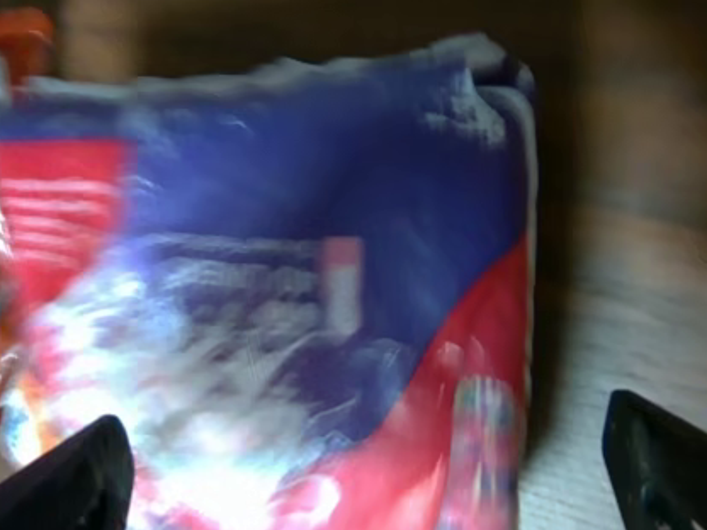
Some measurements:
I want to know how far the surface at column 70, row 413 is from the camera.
0.126 m
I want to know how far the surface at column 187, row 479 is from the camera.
0.116 m
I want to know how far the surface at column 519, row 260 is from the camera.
0.094 m
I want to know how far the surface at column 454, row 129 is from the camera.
0.089 m
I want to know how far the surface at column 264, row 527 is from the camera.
0.113 m
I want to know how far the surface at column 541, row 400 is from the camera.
0.139 m
